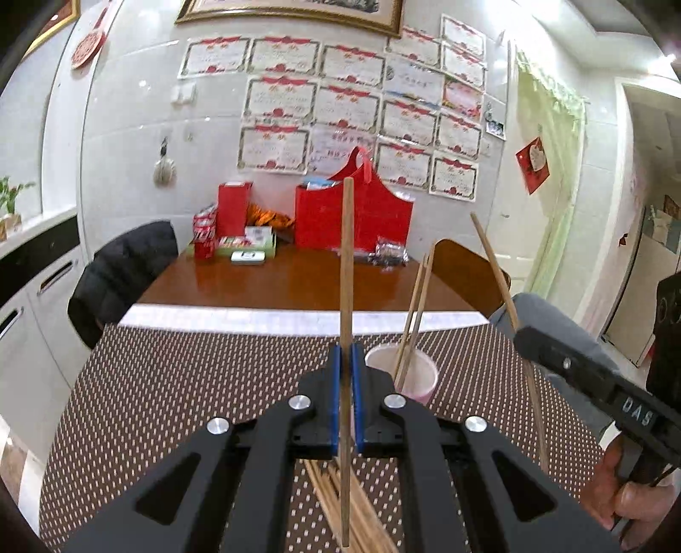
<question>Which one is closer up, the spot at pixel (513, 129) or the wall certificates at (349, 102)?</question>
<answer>The wall certificates at (349, 102), it seems.</answer>
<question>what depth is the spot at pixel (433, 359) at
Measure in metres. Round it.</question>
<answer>Approximately 0.43 metres.</answer>
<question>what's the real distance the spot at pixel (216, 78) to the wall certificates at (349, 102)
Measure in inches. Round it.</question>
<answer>Straight line: 22 inches.</answer>
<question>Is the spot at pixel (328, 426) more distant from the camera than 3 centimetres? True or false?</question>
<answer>True.</answer>
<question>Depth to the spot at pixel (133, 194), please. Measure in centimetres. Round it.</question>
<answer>Looks like 79 centimetres.</answer>
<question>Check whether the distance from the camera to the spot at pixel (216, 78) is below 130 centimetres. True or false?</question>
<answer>True.</answer>
